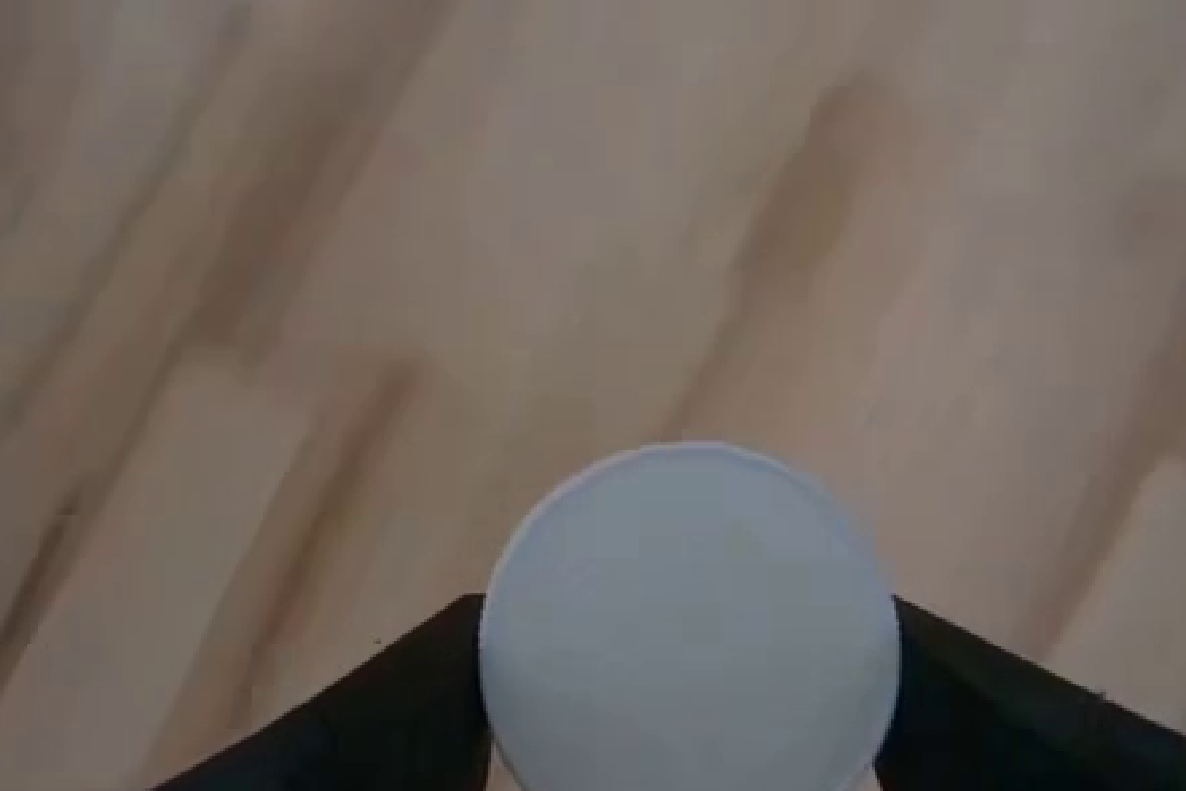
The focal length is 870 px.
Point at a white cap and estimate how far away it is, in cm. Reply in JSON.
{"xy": [690, 652], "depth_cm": 8.6}
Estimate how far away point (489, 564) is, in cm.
25.6
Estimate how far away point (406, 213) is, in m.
0.251
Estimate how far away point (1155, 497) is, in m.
0.266
